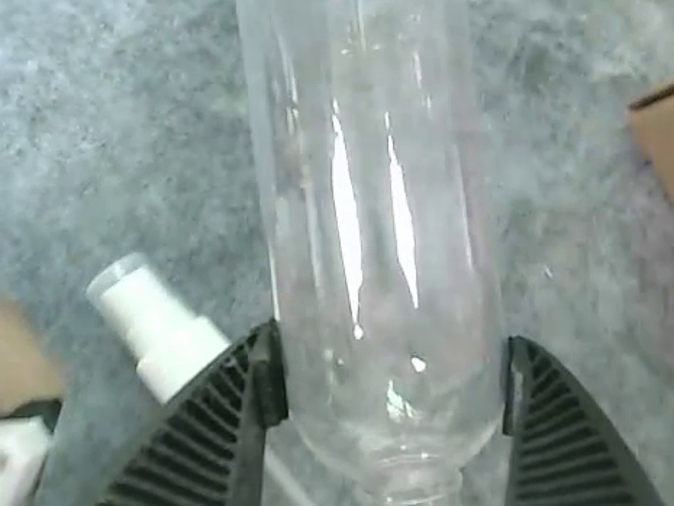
[INFO] lens-to-pixel (235, 68) distance: 7.3 inches
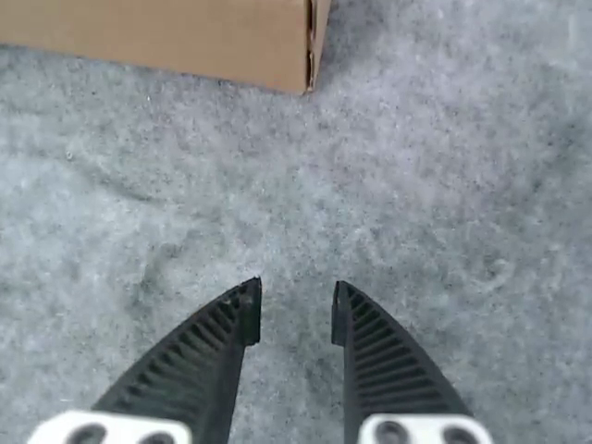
[INFO] lens-to-pixel (270, 124) distance: 6.1 inches
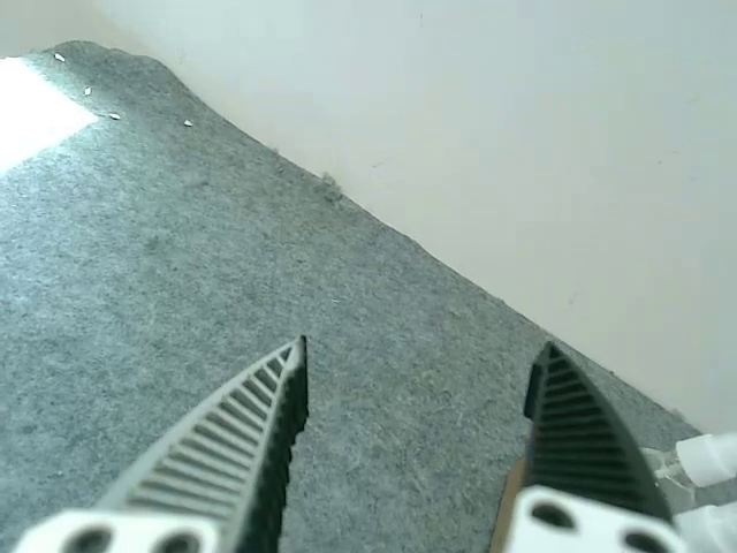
[INFO] lens-to-pixel (22, 251) distance: 11.9 inches
